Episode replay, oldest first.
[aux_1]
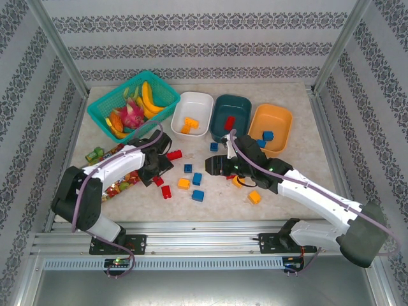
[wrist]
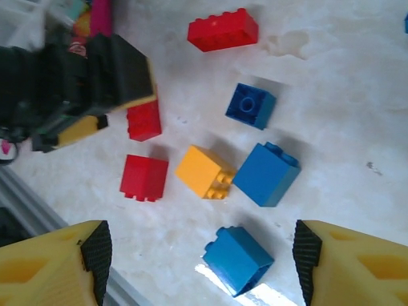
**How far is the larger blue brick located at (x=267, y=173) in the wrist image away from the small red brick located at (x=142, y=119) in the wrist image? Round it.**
roughly 6 inches

